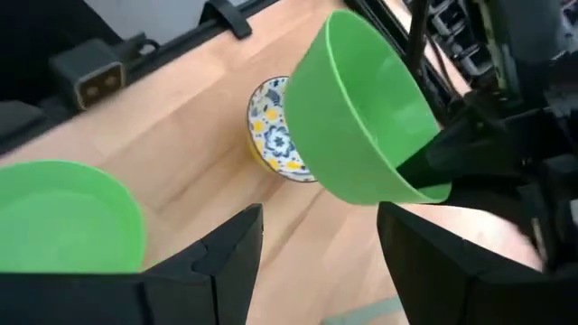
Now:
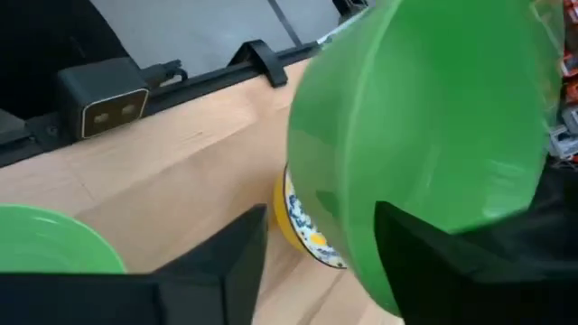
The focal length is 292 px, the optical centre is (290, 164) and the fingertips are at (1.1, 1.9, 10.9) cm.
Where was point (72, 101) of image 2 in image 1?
[66, 81]
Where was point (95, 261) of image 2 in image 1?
[112, 197]
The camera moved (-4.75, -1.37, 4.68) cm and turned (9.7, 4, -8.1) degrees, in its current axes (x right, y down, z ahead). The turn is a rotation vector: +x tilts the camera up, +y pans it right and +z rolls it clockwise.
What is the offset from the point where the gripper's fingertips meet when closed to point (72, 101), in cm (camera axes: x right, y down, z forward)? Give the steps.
Same point in image 1: (66, 81)
Lens distortion: small, but the point shifts too little to triangulate reliably
Estimated depth ~ 15.6 cm
Right of the camera ~ -11.8 cm
Down from the camera ~ -3.4 cm
From the fingertips = (right, down, depth) - fingertips = (-11.8, -3.4, 15.6) - (1.1, 1.9, 10.9) = (-12.9, -5.3, 4.7) cm
Between the fingers? no
